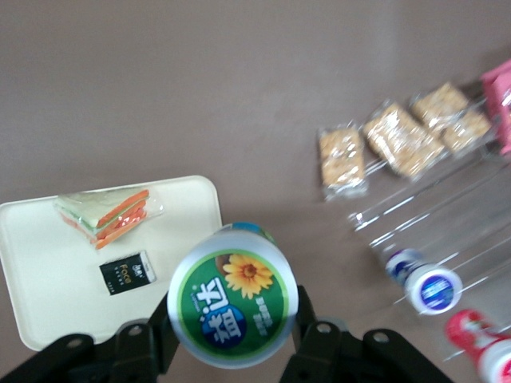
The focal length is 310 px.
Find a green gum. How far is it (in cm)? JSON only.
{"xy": [233, 296], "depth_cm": 12.8}
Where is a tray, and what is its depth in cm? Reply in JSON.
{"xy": [48, 263], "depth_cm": 52.4}
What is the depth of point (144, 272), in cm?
49.9
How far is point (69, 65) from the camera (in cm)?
48.9
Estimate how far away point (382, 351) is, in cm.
9.3
